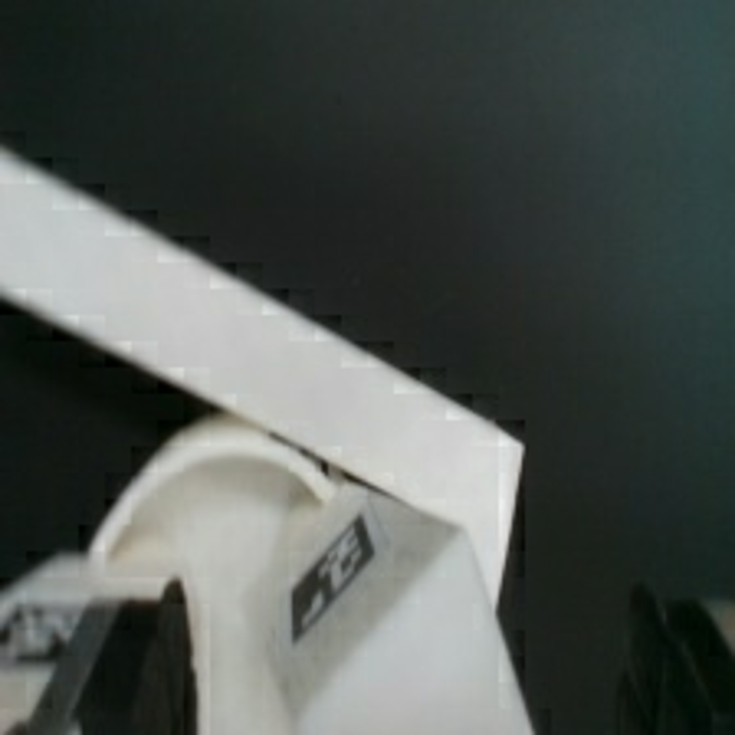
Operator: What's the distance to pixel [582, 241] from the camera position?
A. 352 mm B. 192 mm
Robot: B. 192 mm
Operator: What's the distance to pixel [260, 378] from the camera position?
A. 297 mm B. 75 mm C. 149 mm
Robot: C. 149 mm
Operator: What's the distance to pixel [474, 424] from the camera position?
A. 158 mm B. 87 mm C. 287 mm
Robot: A. 158 mm
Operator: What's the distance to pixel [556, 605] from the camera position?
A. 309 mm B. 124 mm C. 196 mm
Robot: C. 196 mm
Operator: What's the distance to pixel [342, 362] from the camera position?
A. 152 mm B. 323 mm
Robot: A. 152 mm
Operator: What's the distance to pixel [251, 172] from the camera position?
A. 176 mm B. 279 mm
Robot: A. 176 mm
